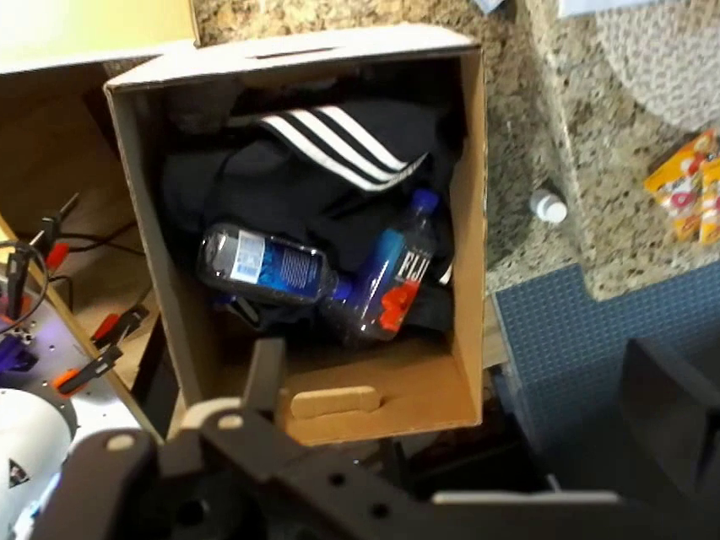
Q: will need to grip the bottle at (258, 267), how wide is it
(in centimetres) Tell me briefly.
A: roughly 7.0 cm
